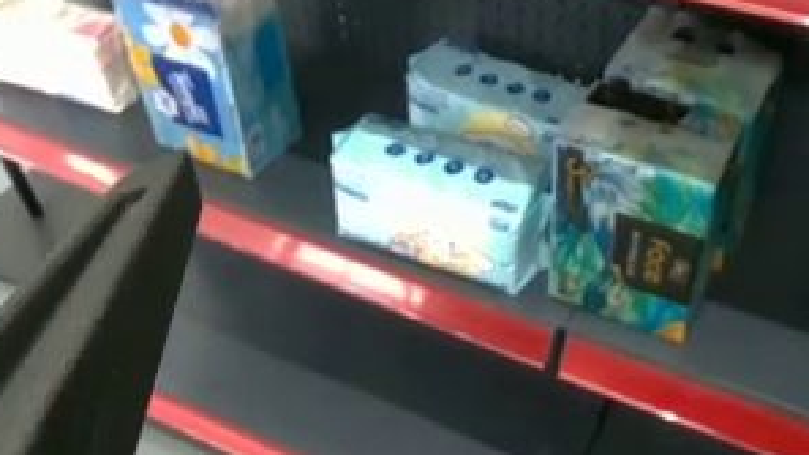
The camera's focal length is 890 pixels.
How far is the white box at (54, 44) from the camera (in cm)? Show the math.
Real size: about 10.9 cm
Opposite edges: (43, 90), (66, 1)
Apparent size = sqrt((66 - 43)^2 + (90 - 1)^2) = 92 px
Distance from the camera = focal length * real size / apparent size = 890 * 10.9 / 92 = 105.4 cm
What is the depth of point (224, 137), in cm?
90.7
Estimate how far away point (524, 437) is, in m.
1.129
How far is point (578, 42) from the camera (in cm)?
91.9
